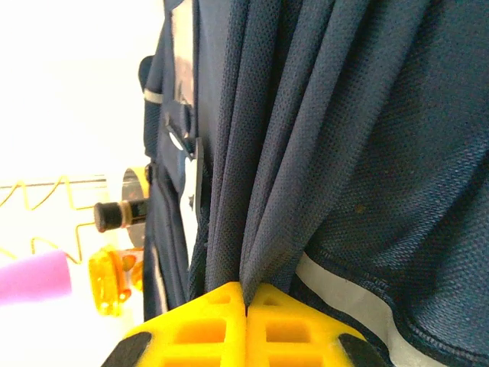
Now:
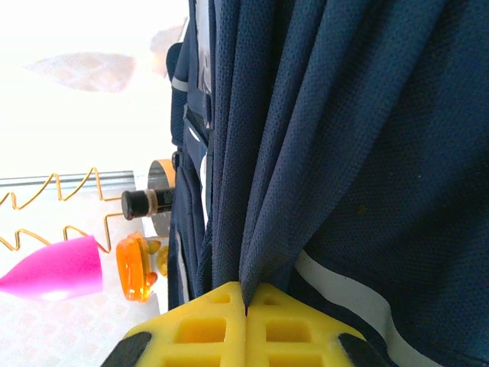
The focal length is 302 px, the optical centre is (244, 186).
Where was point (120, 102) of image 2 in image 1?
[92, 109]
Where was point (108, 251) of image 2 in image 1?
[79, 262]
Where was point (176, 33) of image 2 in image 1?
[151, 42]
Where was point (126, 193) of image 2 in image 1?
[98, 204]
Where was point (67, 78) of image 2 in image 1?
[35, 85]
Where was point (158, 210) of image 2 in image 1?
[132, 222]
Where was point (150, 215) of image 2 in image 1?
[124, 226]
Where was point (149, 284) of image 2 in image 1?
[123, 298]
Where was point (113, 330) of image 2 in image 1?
[84, 343]
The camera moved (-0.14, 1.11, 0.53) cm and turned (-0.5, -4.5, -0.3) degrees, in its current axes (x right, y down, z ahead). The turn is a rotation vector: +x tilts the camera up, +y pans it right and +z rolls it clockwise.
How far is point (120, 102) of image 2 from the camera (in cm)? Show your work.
In image 1: (92, 109)
Lens distortion: small
With the camera's turn undone = (92, 109) rotated by (0.5, 4.5, 0.3) degrees = (121, 108)
Parallax in y = 108 - 102 = 6 px, too small to triangulate
Depth ≈ 56.3 cm
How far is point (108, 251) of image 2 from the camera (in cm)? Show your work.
In image 1: (79, 262)
Lens distortion: small
With the camera's turn undone = (79, 262) rotated by (0.5, 4.5, 0.3) degrees = (109, 256)
Parallax in y = 256 - 251 = 5 px, too small to triangulate
Depth ≈ 49.6 cm
